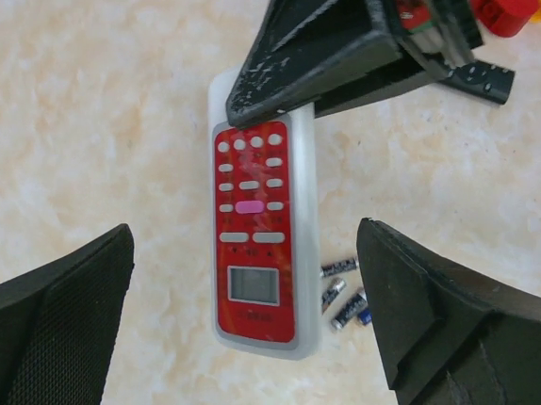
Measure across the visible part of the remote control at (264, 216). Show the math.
Physical size ~ 9.9 cm
Edges: (262, 124), (268, 355)
Size in the image = sqrt((268 - 262)**2 + (355 - 124)**2) = 231 px
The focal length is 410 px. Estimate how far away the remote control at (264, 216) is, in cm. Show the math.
Distance = focal length * physical size / size in the image = 410 * 9.9 / 231 = 17.6 cm
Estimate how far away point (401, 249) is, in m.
0.114
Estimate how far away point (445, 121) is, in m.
0.391
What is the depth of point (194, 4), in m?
0.454
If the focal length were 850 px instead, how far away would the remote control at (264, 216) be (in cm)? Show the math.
Distance = focal length * physical size / size in the image = 850 * 9.9 / 231 = 36.4 cm
